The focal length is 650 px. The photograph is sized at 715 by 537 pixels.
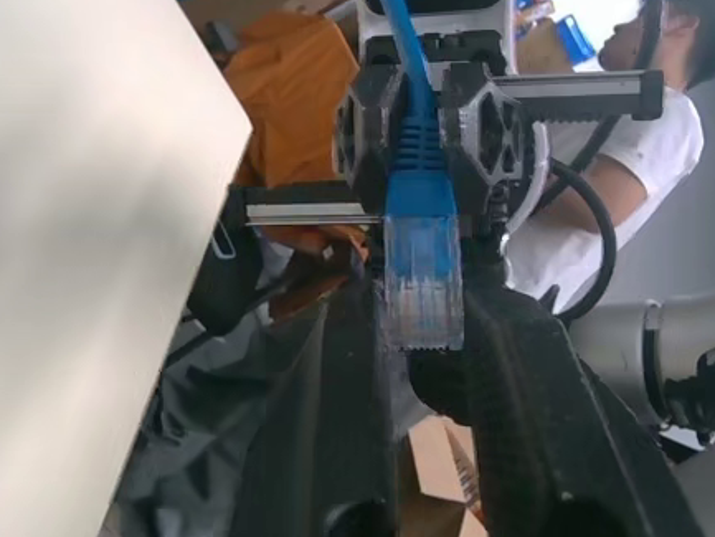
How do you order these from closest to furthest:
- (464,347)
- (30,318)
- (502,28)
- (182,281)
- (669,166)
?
(464,347), (502,28), (30,318), (182,281), (669,166)

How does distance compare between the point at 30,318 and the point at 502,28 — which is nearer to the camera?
the point at 502,28

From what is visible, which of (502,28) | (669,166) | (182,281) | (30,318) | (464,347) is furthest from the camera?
(669,166)

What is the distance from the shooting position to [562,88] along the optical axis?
0.162 metres

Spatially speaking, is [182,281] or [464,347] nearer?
[464,347]

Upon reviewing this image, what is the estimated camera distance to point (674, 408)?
0.318 meters

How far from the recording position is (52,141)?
0.317 metres

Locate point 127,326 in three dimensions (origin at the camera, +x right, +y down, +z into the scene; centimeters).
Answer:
(-10.6, 2.7, 30.4)

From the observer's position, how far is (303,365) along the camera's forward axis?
3.08 inches

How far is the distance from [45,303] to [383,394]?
0.227 meters

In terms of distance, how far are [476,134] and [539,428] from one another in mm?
60

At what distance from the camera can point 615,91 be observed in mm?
158

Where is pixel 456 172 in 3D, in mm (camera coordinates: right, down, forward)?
(17, -16, 110)

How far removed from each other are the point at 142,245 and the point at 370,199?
264mm

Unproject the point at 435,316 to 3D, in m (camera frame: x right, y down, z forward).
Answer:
(0.011, 0.007, 0.094)

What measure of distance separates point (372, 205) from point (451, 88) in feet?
0.082

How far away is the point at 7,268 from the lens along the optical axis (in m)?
0.250

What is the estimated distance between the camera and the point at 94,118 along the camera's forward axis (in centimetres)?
36.8

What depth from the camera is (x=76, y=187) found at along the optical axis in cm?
31.8

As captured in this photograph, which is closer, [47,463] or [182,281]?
[47,463]

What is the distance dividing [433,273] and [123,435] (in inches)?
8.32

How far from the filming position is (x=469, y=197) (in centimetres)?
11.3

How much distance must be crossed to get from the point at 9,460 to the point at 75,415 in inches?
1.44
